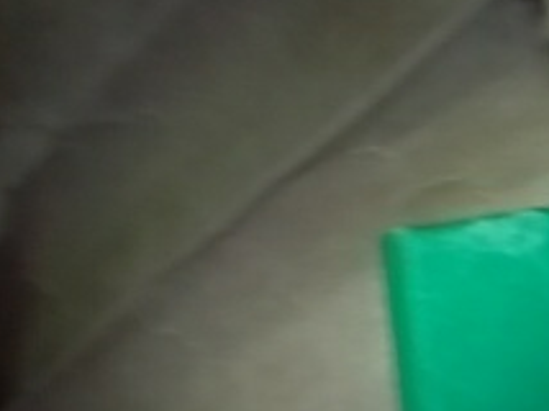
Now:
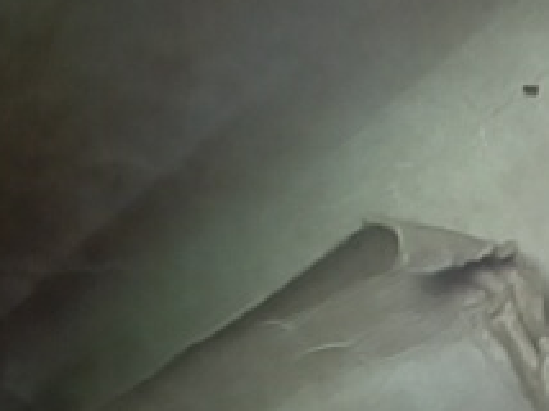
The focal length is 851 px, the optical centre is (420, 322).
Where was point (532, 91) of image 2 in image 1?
out of view
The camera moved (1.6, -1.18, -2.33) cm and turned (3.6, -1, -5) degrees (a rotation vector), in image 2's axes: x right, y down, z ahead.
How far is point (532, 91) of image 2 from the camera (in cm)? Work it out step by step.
In image 1: out of view, so can't triangulate
Estimated depth ≈ 11.5 cm
